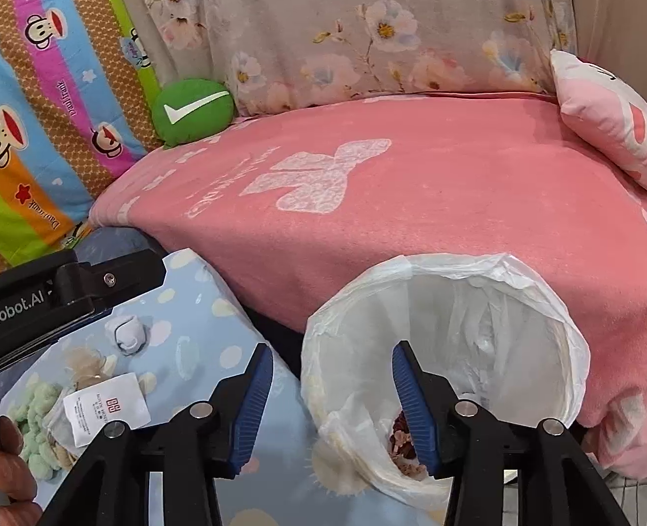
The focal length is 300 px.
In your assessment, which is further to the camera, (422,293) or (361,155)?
(361,155)

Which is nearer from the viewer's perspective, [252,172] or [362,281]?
[362,281]

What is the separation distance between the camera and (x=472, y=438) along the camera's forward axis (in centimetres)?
6.3

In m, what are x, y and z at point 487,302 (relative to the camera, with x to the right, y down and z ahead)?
(0.182, 0.042, 0.305)

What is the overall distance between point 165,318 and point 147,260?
1.078 ft

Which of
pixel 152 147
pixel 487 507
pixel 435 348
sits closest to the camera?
pixel 487 507

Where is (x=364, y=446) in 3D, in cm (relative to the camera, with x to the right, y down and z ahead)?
(3.2, 14.7, 21.2)

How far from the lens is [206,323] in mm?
372

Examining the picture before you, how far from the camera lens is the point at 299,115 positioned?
0.901m

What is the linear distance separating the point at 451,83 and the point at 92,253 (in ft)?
3.831

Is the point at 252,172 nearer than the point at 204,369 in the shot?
No

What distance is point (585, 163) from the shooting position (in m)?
0.358

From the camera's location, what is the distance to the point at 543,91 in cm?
59.1

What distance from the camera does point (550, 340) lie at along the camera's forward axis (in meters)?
0.227

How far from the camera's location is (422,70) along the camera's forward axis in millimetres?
737

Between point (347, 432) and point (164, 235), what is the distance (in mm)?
610

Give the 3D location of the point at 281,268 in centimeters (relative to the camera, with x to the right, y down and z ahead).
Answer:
(-6.5, 0.8, 47.1)

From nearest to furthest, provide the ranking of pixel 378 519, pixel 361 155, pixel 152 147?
pixel 378 519 → pixel 361 155 → pixel 152 147

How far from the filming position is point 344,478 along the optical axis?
0.199 m

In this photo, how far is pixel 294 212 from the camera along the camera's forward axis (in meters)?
0.437

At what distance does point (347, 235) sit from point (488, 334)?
8.50 inches

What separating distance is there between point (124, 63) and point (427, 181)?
1.232 metres

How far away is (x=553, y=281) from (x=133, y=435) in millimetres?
350
